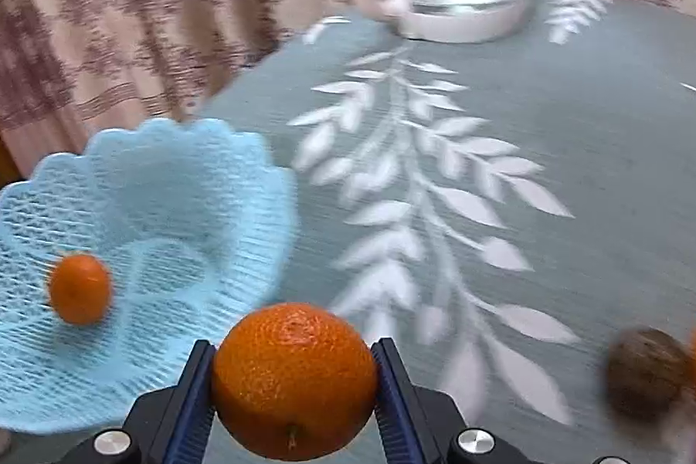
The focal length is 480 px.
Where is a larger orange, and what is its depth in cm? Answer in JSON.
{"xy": [295, 380], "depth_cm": 9.6}
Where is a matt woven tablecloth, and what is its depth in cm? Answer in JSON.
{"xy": [568, 201], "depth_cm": 23.9}
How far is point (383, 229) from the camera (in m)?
0.26
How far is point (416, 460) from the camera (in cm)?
7.3
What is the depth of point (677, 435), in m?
0.14
